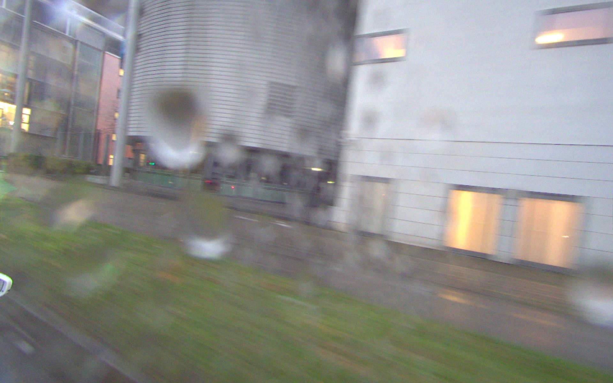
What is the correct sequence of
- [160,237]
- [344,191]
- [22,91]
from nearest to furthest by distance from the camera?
[160,237]
[344,191]
[22,91]

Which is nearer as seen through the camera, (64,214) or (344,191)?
(64,214)

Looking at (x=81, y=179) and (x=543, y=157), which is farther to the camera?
(x=81, y=179)

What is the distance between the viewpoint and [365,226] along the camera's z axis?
38.9 ft

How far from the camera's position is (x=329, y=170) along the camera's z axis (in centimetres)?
2294

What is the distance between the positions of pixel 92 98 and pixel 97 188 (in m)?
39.6

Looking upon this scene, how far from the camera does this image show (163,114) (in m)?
21.0

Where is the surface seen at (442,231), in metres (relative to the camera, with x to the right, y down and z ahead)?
(4.50, 1.01, 10.52)

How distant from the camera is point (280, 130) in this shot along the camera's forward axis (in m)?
20.0

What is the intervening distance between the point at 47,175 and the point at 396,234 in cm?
2618

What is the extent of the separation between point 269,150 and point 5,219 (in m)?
14.7

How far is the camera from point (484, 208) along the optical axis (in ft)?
32.7

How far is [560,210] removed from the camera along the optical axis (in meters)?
9.06

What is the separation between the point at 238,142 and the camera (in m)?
19.8

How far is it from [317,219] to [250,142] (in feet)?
24.8

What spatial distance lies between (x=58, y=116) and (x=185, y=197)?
37.0m

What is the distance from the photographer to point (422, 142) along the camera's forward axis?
36.0ft

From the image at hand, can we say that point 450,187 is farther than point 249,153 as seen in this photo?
No

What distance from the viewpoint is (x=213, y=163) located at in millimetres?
75655

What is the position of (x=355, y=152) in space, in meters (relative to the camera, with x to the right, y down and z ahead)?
(1.82, -1.78, 12.13)

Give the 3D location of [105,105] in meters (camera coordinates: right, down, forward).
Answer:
(-32.16, -14.56, 50.14)

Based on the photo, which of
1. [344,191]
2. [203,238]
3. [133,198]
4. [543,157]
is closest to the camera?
[203,238]

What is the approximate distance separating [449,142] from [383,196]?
2.79 m
